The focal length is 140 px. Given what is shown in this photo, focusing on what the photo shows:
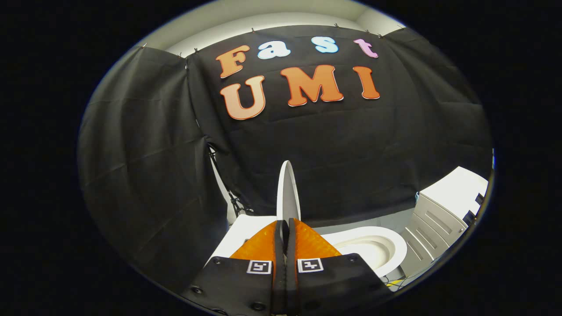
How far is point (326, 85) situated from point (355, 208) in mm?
1247

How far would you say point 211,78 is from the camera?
0.88 meters

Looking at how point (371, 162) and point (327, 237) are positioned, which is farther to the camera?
point (371, 162)

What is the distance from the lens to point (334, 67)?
31.40 inches

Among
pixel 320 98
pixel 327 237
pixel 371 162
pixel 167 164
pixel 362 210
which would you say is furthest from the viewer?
pixel 362 210

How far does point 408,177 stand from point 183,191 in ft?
6.10

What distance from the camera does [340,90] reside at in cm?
85.9

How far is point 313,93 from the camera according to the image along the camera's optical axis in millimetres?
882

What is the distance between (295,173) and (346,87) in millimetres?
860

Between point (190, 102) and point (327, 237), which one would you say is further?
point (190, 102)

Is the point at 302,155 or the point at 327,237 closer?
the point at 327,237

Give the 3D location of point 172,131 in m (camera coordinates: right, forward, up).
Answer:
(-0.740, 0.707, 0.244)

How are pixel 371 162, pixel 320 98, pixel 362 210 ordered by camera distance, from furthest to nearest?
pixel 362 210
pixel 371 162
pixel 320 98

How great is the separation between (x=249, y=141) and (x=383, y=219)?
154.7 cm

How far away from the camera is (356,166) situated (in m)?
1.05

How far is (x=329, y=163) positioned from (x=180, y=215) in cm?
112.4

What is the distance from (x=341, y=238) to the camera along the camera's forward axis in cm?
52.0

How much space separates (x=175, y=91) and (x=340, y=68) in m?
1.25

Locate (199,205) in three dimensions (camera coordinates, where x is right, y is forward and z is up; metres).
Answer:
(-0.609, 0.857, -0.337)

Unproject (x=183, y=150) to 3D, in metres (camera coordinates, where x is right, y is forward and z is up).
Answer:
(-0.696, 0.803, 0.107)

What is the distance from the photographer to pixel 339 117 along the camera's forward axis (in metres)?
0.93

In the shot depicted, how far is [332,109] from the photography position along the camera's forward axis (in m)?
0.92

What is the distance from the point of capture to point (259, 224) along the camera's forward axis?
51.1cm
